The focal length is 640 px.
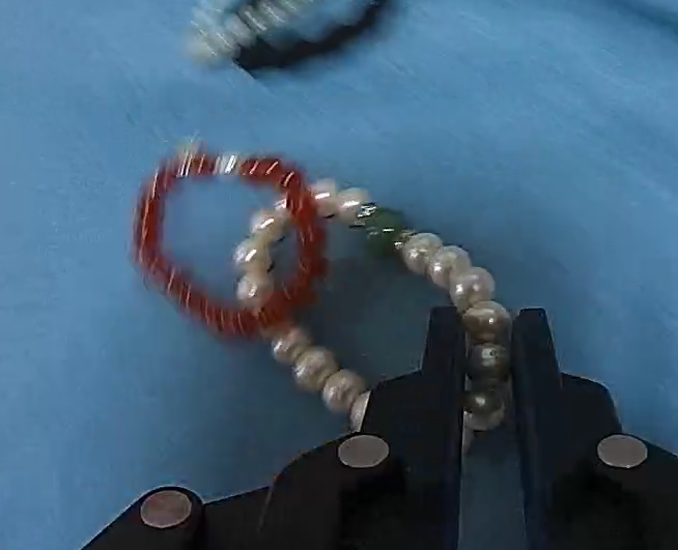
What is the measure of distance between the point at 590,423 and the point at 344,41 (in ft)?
0.443

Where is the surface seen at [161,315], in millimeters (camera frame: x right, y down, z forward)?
(-47, 12, 165)

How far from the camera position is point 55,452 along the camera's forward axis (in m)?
0.161

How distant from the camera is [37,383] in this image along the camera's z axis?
171mm

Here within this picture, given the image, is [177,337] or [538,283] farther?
[177,337]

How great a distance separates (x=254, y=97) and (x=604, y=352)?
4.73 inches

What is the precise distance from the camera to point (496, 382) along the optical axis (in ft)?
0.385

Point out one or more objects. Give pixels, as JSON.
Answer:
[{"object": "white pearl bracelet", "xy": [428, 255]}, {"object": "red bead bracelet", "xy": [226, 250]}, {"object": "black hair tie", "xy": [325, 27]}]

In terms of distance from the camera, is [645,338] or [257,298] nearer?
[645,338]

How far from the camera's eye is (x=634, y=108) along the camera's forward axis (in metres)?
0.141

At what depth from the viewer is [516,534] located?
0.119m

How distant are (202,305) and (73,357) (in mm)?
47

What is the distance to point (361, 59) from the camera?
0.175m

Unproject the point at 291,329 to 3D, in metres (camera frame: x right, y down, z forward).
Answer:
(-0.011, 0.013, 0.147)

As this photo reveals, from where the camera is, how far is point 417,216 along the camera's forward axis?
0.152 m

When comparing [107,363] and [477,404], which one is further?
[107,363]

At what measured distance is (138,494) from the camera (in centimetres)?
14.9

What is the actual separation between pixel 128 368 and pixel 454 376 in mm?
100
